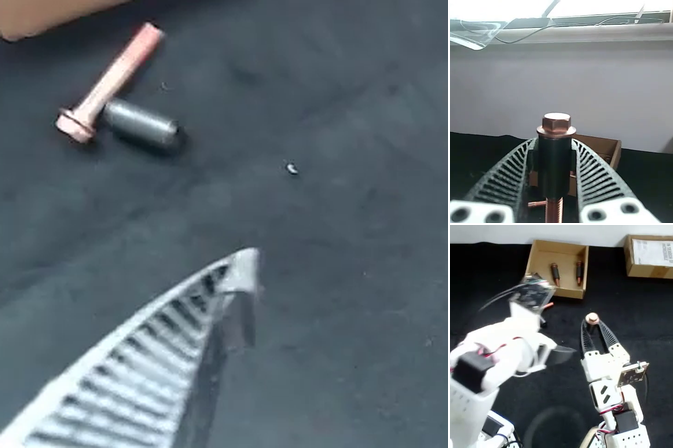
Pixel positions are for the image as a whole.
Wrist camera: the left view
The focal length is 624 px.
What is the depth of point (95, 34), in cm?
34.5
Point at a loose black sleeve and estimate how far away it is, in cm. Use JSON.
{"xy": [139, 125], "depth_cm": 32.6}
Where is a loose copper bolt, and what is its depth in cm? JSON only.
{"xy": [112, 84], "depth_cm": 33.0}
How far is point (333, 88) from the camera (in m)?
0.34
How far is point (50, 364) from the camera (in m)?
0.30
